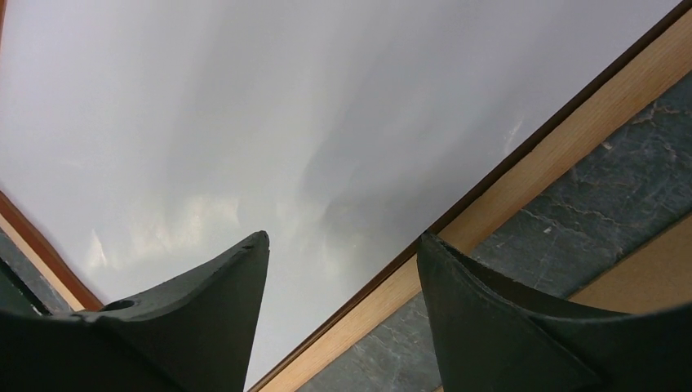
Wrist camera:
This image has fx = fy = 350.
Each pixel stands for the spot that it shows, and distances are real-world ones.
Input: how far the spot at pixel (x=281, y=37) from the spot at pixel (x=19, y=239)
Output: 29 cm.
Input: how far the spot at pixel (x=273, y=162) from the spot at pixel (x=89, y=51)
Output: 15 cm.
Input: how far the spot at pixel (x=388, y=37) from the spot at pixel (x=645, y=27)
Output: 9 cm.
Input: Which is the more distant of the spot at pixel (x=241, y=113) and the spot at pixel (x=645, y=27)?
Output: The spot at pixel (x=241, y=113).
